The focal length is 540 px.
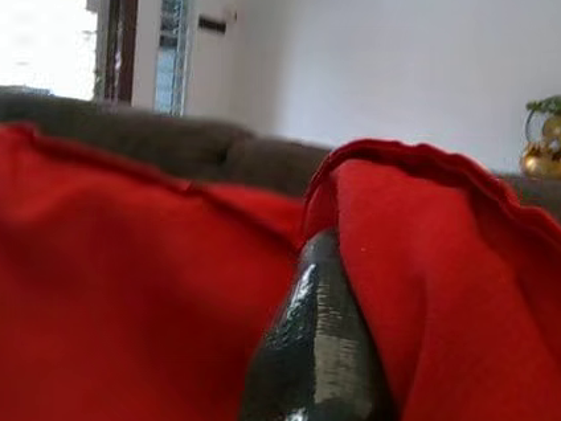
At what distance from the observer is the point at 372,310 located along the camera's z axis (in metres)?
0.067

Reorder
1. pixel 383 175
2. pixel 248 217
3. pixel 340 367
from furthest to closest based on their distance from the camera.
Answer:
pixel 248 217 → pixel 383 175 → pixel 340 367

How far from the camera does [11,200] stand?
5.25 inches

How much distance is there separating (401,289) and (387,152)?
1.43 inches

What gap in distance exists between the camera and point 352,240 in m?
0.077

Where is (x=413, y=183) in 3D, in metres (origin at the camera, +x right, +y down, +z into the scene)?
(0.022, -0.005, 0.088)

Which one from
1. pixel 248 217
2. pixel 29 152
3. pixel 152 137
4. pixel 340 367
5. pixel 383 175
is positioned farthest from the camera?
pixel 152 137

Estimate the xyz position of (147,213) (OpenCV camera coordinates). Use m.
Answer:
(-0.029, 0.001, 0.123)

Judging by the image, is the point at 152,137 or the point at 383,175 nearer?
the point at 383,175

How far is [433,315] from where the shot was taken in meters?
0.064

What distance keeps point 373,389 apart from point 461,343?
0.012 meters

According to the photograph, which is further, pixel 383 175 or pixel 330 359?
pixel 383 175

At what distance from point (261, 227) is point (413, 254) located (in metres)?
0.052

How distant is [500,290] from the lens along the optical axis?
0.065 m

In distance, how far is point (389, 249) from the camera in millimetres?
74

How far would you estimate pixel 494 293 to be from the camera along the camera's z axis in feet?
0.213

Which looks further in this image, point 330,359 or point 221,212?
point 221,212

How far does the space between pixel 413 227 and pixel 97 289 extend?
0.244 feet

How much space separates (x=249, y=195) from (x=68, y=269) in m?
0.042

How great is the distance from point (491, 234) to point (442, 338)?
0.024 m

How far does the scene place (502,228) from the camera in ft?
0.261

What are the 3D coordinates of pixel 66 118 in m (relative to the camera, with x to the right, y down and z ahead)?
(-0.345, -0.150, 0.898)

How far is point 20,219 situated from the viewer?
0.120 metres
